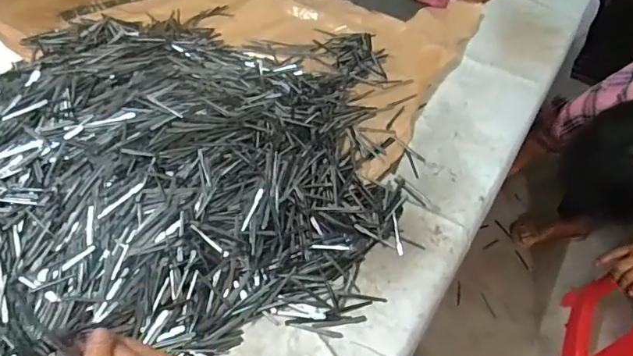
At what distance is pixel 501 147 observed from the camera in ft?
2.649

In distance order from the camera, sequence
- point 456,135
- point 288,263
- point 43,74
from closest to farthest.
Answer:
point 288,263 → point 43,74 → point 456,135

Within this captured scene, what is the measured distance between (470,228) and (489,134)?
0.694 feet

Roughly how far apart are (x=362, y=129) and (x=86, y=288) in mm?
487

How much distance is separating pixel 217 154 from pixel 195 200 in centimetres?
7.8

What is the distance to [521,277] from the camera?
134.8 centimetres

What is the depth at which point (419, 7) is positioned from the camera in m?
1.096

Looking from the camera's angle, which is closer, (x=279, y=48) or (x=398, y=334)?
(x=398, y=334)

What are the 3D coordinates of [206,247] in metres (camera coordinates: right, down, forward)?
(-0.140, 0.087, 0.591)

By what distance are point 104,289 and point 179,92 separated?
0.328 m

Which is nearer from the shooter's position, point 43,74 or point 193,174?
point 193,174

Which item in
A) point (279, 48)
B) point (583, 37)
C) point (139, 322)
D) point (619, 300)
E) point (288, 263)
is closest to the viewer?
point (139, 322)

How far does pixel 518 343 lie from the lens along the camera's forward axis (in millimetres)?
1259

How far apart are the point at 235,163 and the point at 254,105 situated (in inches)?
5.99

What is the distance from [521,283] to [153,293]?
3.640ft

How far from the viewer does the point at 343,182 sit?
0.708 metres

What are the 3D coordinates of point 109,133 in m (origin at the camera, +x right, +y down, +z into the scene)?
(-0.294, -0.064, 0.653)

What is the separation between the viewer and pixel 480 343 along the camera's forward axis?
123.6 cm

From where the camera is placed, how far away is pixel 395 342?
570mm

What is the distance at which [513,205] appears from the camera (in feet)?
5.156

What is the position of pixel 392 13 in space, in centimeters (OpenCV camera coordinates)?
(17.5, -38.1, 108.4)

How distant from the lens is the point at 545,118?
1.121 metres

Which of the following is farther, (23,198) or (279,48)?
(279,48)
